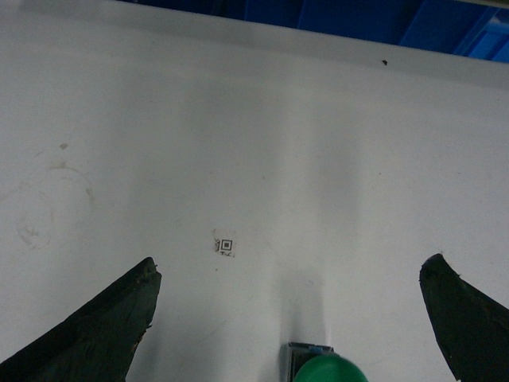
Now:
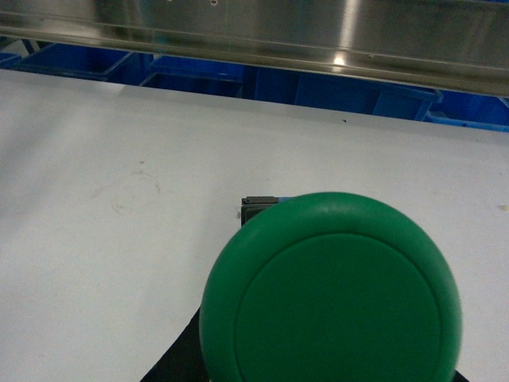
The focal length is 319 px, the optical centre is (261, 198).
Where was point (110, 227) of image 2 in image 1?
[16, 271]
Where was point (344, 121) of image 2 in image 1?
[384, 62]
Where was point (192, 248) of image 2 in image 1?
hidden
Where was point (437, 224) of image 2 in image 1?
out of view
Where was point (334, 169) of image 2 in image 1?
[364, 153]
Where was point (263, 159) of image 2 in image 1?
[256, 137]
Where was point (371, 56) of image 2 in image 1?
out of view
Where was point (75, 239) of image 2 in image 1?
out of view
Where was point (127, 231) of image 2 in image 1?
[44, 278]
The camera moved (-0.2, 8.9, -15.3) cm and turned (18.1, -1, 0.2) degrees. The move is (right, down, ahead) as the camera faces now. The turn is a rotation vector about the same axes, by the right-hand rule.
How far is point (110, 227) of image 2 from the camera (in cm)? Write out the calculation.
In image 1: (16, 271)
Lens distortion: small
With the camera's turn undone = (16, 271) rotated by (-18.1, 1, -0.2) degrees = (-7, 389)
Shift in y = 389 - 227 = 162 px
Pixels from centre = 389 - 198 = 191 px
Depth = (focal length · move down - pixels from centre · move ahead) / shift = (319 · 8.9 - 191 · (-15.3)) / 162 = (2839.1 - (-2922.3)) / 162 = 5761.4 / 162 = 35.6 cm
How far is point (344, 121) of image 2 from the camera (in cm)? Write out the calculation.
In image 1: (384, 62)
Lens distortion: small
With the camera's turn undone = (384, 62) rotated by (-18.1, 1, -0.2) degrees = (380, 169)
Shift in y = 169 - 121 = 48 px
Pixels from centre = 169 - 198 = -29 px
Depth = (focal length · move down - pixels from centre · move ahead) / shift = (319 · 8.9 - (-29) · (-15.3)) / 48 = (2839.1 - 443.7) / 48 = 2395.4 / 48 = 49.9 cm
